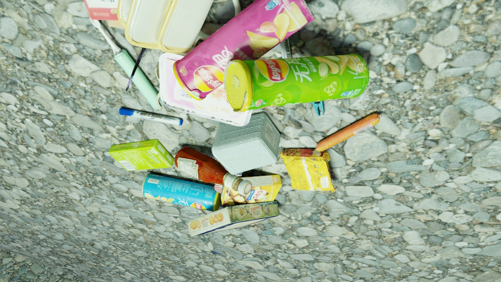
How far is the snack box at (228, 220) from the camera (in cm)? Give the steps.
Opposite edges: (187, 225), (278, 209)
Physical size parallel to the image plane ≈ 25.1 cm
Size in the image = √((278 − 187)² + (225 − 209)²) = 92 px
Focal length ≈ 360 px
Depth = focal length × physical size / size in the image = 360 × 25.1 / 92 = 98.2 cm
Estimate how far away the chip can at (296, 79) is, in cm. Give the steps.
Opposite edges: (224, 86), (368, 79)
Physical size parallel to the image plane ≈ 21.4 cm
Size in the image = √((368 − 224)² + (86 − 79)²) = 144 px
Depth = focal length × physical size / size in the image = 360 × 21.4 / 144 = 53.5 cm
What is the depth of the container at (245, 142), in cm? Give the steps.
Opposite edges: (212, 153), (280, 134)
Physical size parallel to the image plane ≈ 14.6 cm
Size in the image = √((280 − 212)² + (153 − 134)²) = 71 px
Depth = focal length × physical size / size in the image = 360 × 14.6 / 71 = 74.0 cm
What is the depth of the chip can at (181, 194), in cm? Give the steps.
Opposite edges: (142, 184), (220, 200)
Physical size parallel to the image plane ≈ 21.9 cm
Size in the image = √((220 − 142)² + (200 − 184)²) = 80 px
Depth = focal length × physical size / size in the image = 360 × 21.9 / 80 = 98.5 cm
